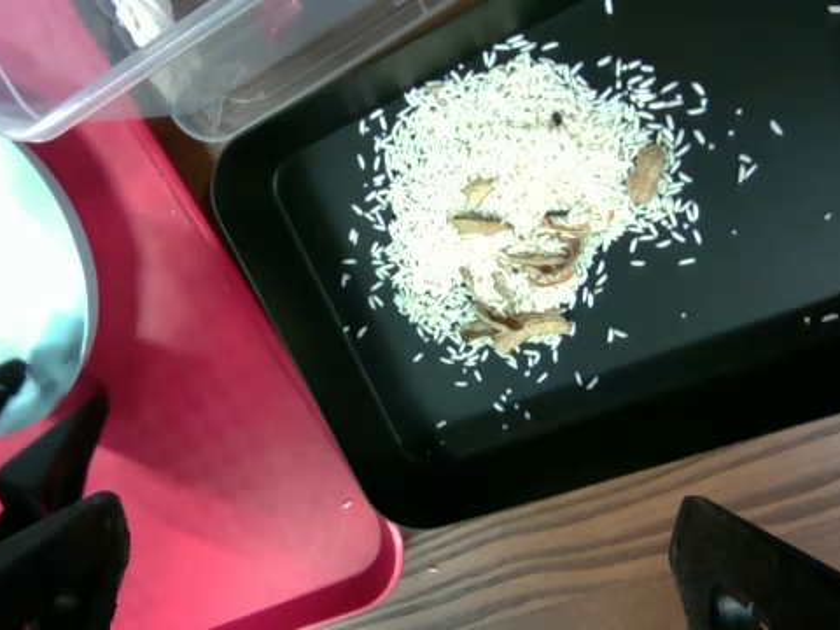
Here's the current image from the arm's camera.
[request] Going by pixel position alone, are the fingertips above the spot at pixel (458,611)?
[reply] Yes.
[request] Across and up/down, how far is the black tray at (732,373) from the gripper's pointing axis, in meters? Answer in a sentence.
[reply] To line the gripper up with the black tray at (732,373) in its own frame, it should move 0.144 metres to the right and 0.054 metres down.
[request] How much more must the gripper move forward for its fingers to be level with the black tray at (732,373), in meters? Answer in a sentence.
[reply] Counting only the direction the gripper points, the black tray is ahead of the jaw tips by 0.142 metres.
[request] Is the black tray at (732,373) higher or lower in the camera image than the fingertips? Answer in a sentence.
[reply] In the camera image, the black tray at (732,373) appears higher than the fingertips.
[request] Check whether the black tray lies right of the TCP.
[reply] yes
